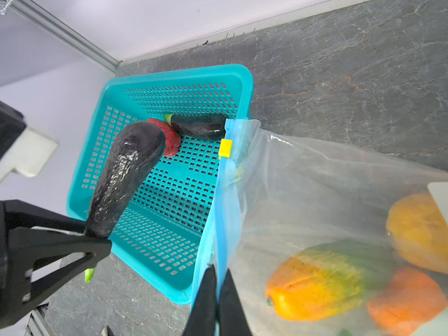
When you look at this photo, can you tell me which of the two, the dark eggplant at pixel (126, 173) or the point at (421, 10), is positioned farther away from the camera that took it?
the point at (421, 10)
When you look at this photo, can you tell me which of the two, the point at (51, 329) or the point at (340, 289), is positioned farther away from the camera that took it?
the point at (51, 329)
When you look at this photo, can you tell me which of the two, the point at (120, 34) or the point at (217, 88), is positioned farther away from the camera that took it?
the point at (120, 34)
